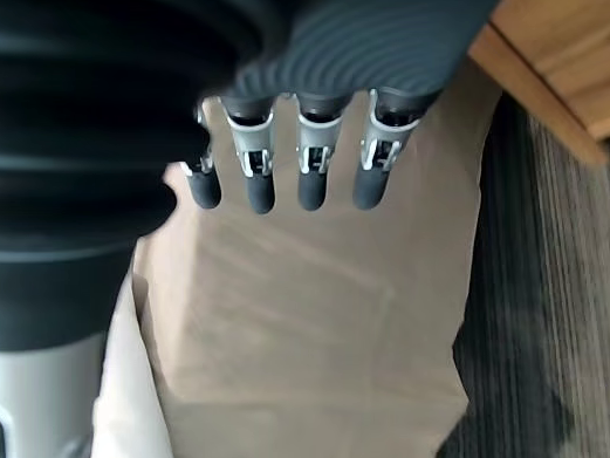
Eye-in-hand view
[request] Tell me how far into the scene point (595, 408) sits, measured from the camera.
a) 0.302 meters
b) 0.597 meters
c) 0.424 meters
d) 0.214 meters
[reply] b)
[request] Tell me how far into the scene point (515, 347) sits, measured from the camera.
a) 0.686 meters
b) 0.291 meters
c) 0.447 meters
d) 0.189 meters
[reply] a)
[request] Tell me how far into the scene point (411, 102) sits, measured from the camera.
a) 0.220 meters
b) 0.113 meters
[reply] b)
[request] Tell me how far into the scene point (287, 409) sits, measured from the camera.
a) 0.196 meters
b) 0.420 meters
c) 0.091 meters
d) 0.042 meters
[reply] b)
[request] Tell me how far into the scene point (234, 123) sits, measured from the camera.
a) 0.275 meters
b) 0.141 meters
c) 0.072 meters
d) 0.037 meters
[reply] b)
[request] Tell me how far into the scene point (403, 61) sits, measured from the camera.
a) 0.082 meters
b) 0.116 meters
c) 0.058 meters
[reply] a)
